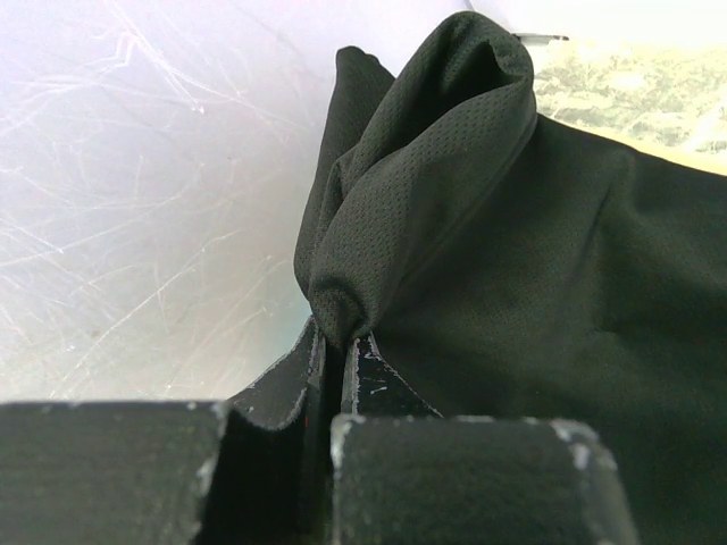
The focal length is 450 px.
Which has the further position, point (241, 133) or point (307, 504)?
point (241, 133)

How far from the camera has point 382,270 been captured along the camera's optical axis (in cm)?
12.0

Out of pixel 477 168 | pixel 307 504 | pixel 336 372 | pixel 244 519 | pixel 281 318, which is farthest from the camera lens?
pixel 281 318

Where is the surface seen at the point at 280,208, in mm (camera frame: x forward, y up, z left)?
(243, 37, 45)

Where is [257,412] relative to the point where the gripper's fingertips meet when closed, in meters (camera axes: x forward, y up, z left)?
(-0.077, -0.005, 0.011)

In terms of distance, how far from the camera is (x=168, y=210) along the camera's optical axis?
0.198m

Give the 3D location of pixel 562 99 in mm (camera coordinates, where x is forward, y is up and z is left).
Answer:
(283, 113, -129)

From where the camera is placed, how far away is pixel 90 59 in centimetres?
16.0

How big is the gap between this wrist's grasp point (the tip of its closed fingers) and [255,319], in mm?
119

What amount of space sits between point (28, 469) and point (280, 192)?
21.8cm

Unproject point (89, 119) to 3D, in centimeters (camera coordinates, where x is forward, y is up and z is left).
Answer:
(16.5, 5.8, 10.2)

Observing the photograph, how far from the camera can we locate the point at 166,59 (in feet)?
0.585

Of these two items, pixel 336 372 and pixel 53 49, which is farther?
pixel 53 49

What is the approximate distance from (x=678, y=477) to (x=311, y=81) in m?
0.245

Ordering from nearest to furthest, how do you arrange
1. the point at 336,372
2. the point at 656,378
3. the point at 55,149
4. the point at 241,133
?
1. the point at 336,372
2. the point at 55,149
3. the point at 656,378
4. the point at 241,133

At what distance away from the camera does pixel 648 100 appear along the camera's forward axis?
0.849ft

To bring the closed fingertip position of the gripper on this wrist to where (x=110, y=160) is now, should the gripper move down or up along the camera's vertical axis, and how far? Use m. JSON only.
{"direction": "up", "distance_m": 0.063}

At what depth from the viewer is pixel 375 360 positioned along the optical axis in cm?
10.4

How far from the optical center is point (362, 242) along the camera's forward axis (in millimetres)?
119

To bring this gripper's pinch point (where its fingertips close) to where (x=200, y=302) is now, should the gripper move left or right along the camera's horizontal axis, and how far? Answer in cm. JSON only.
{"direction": "left", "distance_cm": 7.6}

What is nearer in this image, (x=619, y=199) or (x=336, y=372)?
(x=336, y=372)

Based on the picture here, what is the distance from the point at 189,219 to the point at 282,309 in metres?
0.083

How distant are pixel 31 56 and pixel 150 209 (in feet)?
0.216

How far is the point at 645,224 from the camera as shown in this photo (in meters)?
0.205

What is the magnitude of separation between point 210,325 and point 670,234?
227 millimetres

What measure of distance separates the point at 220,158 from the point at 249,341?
0.342ft

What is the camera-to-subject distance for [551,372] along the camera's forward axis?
19.3 cm
